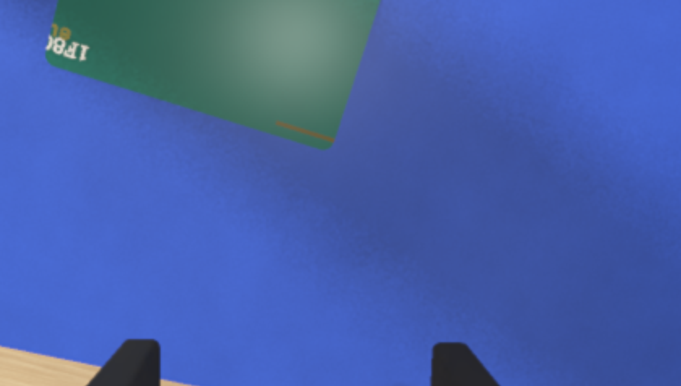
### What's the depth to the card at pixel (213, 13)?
17.1 centimetres.

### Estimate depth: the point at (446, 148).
18.5 centimetres.

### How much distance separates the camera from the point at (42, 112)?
17.6 centimetres.

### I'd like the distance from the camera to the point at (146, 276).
18.9 centimetres.

